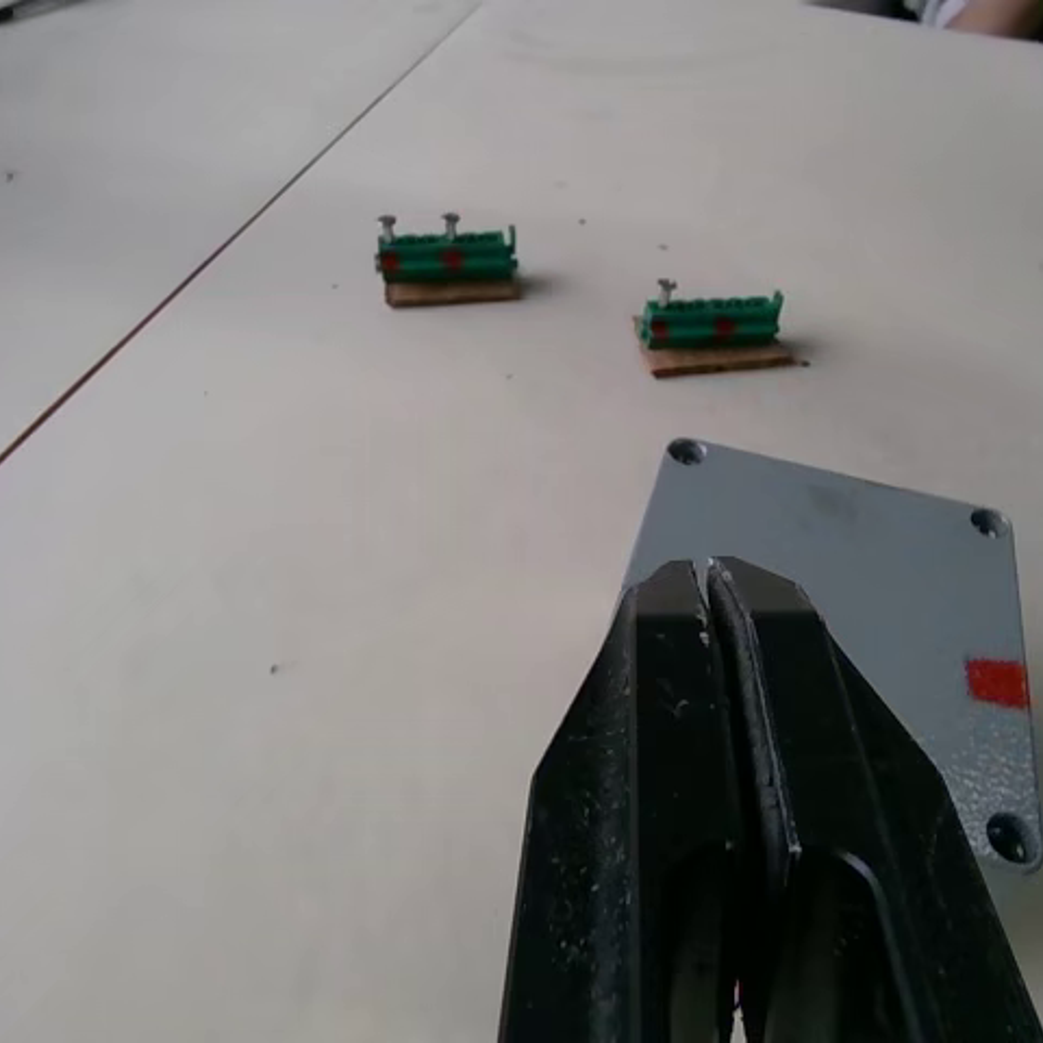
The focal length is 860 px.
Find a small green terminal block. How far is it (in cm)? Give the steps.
Pixel: (672, 324)
Edge pixels: (643, 312), (777, 327)
Apparent size = √((777 − 643)² + (327 − 312)²) = 135 px
Physical size ≈ 4.6 cm
Distance from the camera = focal length × physical size / apparent size = 860 × 4.6 / 135 = 29.3 cm
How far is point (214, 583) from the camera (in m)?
0.207
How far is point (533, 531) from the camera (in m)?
0.228
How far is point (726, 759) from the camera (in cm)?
6.4
